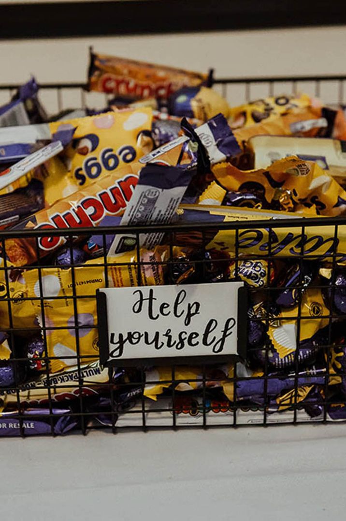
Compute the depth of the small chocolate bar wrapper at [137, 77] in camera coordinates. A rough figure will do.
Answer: 1067mm
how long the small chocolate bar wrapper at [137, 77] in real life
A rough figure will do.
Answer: 146mm
